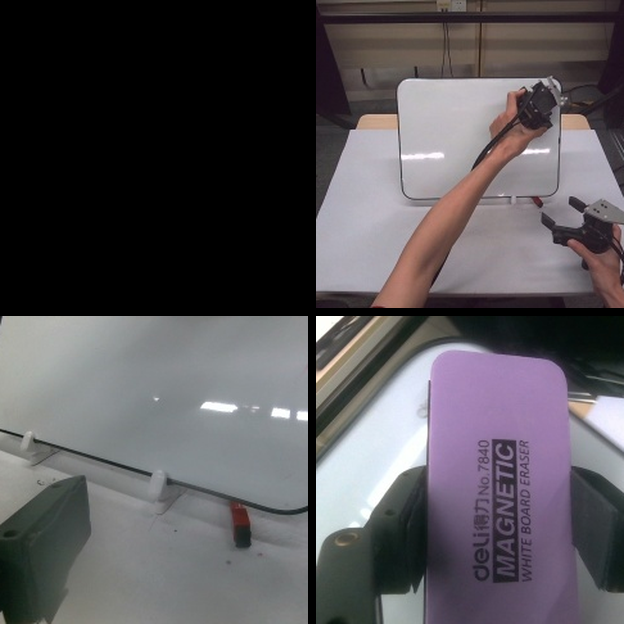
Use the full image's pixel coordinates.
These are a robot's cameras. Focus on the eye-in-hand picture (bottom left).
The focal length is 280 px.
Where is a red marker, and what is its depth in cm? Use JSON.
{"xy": [240, 523], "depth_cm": 18.6}
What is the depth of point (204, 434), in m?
0.203
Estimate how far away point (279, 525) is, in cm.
20.1
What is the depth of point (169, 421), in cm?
21.7
